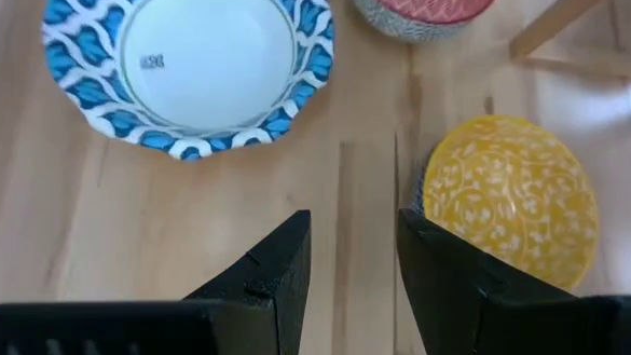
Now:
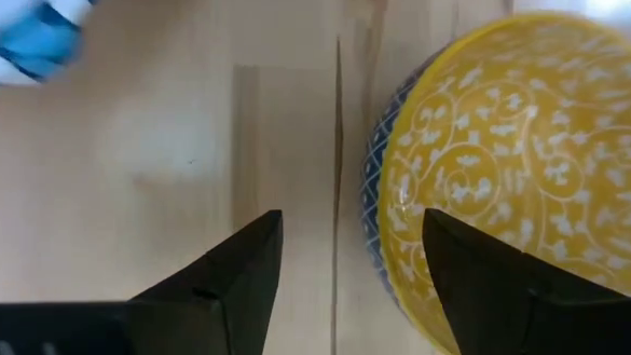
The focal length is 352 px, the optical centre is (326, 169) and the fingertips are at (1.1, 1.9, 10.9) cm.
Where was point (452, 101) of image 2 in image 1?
[461, 162]
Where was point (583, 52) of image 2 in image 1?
[524, 134]
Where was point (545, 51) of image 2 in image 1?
[506, 134]
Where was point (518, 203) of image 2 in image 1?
[508, 225]
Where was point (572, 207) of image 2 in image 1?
[541, 226]
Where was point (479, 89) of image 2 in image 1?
[476, 155]
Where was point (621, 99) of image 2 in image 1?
[551, 158]
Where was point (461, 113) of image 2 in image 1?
[467, 170]
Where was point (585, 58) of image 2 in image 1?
[526, 137]
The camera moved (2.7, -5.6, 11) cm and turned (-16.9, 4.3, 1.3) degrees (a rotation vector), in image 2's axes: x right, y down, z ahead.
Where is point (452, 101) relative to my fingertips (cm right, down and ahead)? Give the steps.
Match in image 1: (461, 162)
Lens distortion: small
Without the rotation = (461, 162) rotated by (16.9, -4.3, -1.3) degrees = (436, 53)
Disparity in y = 53 − 101 = -48 px
Pixels from centre = 53 − 169 = -116 px
Depth = (focal length × move down − pixels from centre × move ahead) / disparity = (352 × (-5.6) − (-116) × 11) / (-48) = (-1971.2 − (-1276)) / (-48) = -695.2 / (-48) = 14.5 cm
Right of the camera = (x − centre x) × depth / focal length = (452 − 326) × 14.5 / 352 = 5.2 cm
Down from the camera = (y − centre y) × depth / focal length = (101 − 169) × 14.5 / 352 = -2.8 cm
Offset = (right, down, depth) − fingertips = (5.2, -2.8, 14.5) − (1.1, 1.9, 10.9) = (4.1, -4.7, 3.6) cm
Between the fingers? no
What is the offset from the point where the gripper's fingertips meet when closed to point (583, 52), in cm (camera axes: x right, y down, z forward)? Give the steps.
Match in image 1: (524, 134)
Lens distortion: small
Without the rotation = (524, 134) rotated by (16.9, -4.3, -1.3) degrees = (502, 22)
Disparity in x = 502 − 583 = -81 px
Pixels from centre = 502 − 326 = 176 px
Depth = (focal length × move right − pixels from centre × move ahead) / disparity = (352 × 2.7 − 176 × 11) / (-81) = (950.4 − 1936) / (-81) = -985.6 / (-81) = 12.2 cm
Right of the camera = (x − centre x) × depth / focal length = (583 − 326) × 12.2 / 352 = 8.9 cm
Down from the camera = (y − centre y) × depth / focal length = (52 − 169) × 12.2 / 352 = -4.1 cm
Offset = (right, down, depth) − fingertips = (8.9, -4.1, 12.2) − (1.1, 1.9, 10.9) = (7.8, -6.0, 1.3) cm
Between the fingers? no
